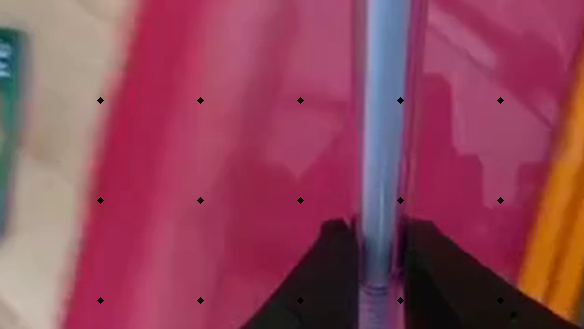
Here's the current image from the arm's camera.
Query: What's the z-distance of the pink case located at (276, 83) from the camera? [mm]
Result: ~175mm
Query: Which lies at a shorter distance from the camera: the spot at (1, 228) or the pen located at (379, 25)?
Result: the pen located at (379, 25)
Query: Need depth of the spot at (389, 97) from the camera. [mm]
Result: ~83mm
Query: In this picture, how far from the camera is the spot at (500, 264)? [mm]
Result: ~157mm
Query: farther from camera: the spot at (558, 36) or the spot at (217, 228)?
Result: the spot at (217, 228)
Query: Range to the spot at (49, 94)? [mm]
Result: ~196mm
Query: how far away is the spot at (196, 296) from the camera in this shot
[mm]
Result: ~185mm
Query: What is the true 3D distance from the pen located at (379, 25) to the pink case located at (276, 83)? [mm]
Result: ~98mm
